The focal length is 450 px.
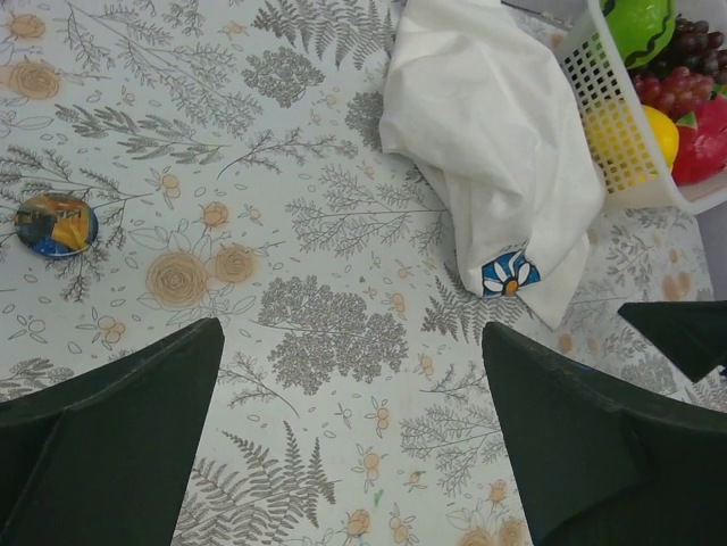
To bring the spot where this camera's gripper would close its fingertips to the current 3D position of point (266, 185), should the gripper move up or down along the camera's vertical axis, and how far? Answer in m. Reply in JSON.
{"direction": "up", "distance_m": 0.090}

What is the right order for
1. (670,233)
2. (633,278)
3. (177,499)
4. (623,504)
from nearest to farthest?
(623,504) → (177,499) → (633,278) → (670,233)

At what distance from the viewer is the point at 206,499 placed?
285mm

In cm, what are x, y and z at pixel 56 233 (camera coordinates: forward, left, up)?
(27.2, 18.4, 2.7)

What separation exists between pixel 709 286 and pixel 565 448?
0.719m

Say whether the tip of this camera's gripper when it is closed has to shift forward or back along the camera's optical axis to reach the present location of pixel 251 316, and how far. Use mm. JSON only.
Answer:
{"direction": "forward", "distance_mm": 175}

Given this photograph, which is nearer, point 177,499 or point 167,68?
point 177,499

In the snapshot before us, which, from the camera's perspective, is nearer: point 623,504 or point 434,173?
point 623,504

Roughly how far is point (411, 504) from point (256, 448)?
0.136 m

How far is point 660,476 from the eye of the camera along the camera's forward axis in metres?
0.064

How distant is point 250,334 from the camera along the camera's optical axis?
1.052ft

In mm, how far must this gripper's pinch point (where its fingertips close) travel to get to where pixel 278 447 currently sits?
200

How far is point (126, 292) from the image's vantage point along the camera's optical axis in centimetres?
28.9

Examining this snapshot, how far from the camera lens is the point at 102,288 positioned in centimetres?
28.4

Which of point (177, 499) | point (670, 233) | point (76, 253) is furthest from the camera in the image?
point (670, 233)

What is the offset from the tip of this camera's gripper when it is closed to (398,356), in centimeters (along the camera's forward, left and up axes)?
(22.4, -3.8, -4.8)

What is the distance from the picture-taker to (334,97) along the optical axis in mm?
400

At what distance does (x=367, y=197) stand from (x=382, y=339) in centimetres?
12.4

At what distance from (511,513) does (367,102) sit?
394 mm

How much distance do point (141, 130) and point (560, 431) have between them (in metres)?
0.327

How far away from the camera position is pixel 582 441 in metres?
0.085

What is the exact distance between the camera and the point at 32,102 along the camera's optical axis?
0.943ft

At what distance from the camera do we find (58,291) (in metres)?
0.272

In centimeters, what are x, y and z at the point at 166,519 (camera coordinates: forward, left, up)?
(10.9, 4.6, -6.0)

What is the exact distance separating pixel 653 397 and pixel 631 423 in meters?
0.020

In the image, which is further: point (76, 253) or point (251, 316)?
point (251, 316)

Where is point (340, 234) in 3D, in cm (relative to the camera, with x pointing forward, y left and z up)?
(37.2, 1.2, 3.5)
